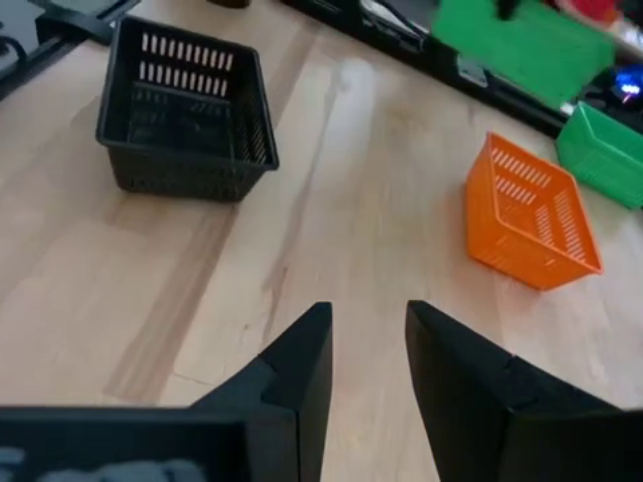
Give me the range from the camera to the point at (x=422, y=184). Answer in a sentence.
From the lens, the point at (x=422, y=184) is about 446 mm away.

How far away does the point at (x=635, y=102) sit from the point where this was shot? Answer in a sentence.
The camera is separated from the point at (x=635, y=102) by 3368 mm.

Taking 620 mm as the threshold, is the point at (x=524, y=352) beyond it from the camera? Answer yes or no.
No.

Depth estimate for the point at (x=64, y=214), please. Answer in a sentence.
The distance from the camera to the point at (x=64, y=214) is 268 mm.

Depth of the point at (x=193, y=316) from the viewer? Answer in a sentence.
The photo places the point at (x=193, y=316) at a depth of 259 mm.

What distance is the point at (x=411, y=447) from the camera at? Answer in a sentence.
By my estimate, the point at (x=411, y=447) is 259 mm from the camera.

